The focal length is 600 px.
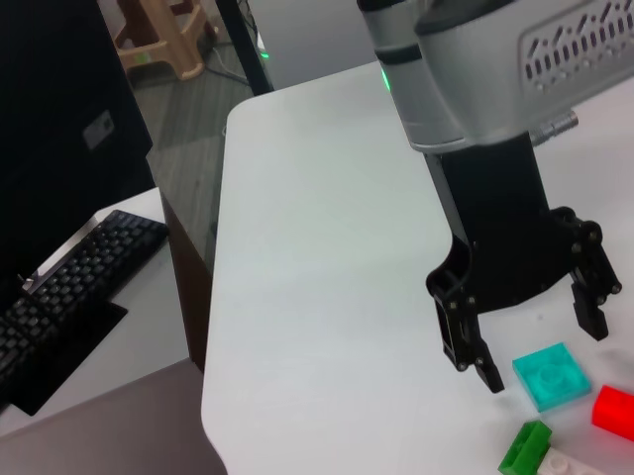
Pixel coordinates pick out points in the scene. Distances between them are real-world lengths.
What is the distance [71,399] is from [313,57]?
1.619 ft

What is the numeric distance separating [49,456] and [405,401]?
574mm

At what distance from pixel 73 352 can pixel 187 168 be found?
1222 mm

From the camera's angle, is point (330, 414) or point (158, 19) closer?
point (330, 414)

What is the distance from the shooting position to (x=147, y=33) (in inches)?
88.97

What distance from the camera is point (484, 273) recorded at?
0.918 feet

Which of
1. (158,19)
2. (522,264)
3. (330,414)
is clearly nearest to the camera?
(522,264)

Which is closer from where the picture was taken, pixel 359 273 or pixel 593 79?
pixel 593 79

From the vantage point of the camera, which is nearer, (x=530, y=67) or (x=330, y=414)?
(x=530, y=67)

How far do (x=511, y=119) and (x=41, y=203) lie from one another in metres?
0.63

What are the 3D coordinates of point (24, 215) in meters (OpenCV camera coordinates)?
(-0.339, -0.030, 0.688)

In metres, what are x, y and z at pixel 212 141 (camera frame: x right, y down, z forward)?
(-0.362, -0.329, 1.973)

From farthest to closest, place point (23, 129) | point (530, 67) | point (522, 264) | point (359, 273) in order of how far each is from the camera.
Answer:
1. point (23, 129)
2. point (359, 273)
3. point (522, 264)
4. point (530, 67)

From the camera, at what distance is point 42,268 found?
844 millimetres

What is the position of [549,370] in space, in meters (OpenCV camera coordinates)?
(0.128, 0.073, 0.343)

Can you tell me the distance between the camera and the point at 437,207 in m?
0.47

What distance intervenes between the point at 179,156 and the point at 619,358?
5.800 feet

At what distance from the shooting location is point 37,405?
704 millimetres

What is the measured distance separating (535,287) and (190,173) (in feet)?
5.55

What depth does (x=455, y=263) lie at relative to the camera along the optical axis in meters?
0.30

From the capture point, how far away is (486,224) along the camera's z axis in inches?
10.50

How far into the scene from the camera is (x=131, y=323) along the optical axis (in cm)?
76.4

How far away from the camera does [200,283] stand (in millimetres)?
940
